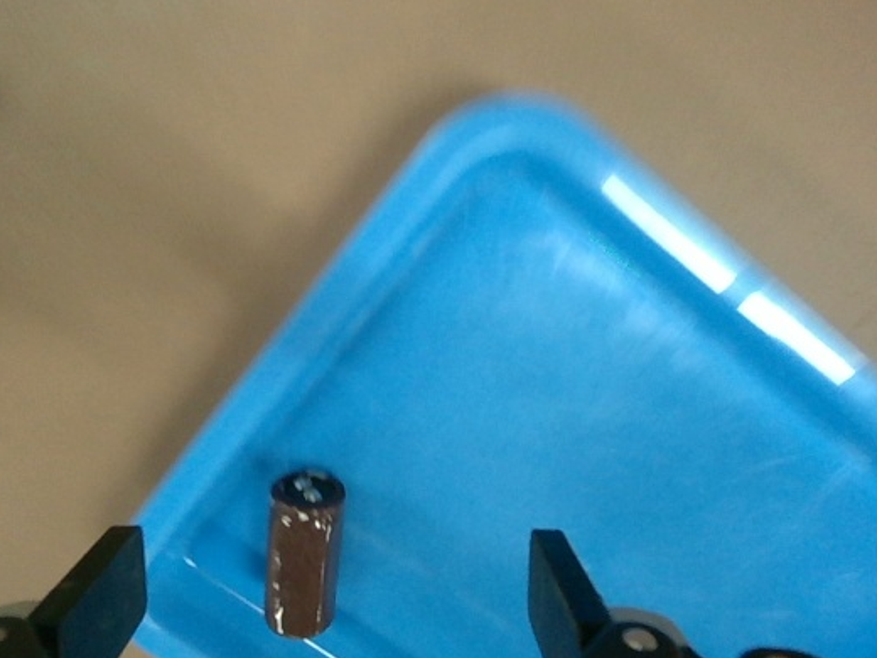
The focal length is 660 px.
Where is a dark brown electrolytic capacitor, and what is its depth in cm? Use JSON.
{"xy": [307, 496], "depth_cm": 24.9}
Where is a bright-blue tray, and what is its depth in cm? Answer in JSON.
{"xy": [535, 345], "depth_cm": 25.6}
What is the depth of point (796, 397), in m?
0.251
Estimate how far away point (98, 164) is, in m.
0.244
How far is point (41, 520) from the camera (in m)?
0.287
